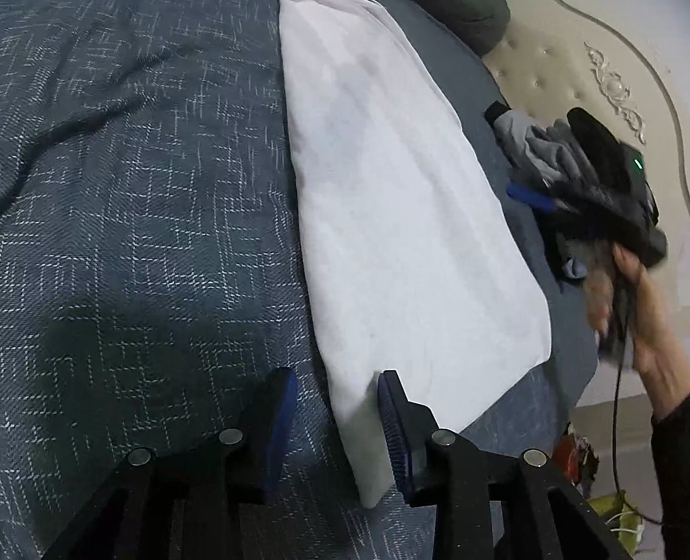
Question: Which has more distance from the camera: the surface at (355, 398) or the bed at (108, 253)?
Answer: The surface at (355, 398) is more distant.

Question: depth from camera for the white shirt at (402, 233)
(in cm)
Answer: Close to 16.8cm.

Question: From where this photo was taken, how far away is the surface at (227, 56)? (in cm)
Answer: I'd say 13.1cm.

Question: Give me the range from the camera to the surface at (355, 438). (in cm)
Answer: 11.3cm or so.

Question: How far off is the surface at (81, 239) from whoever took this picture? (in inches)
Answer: Roughly 2.8in from the viewpoint.

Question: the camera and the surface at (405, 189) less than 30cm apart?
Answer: yes

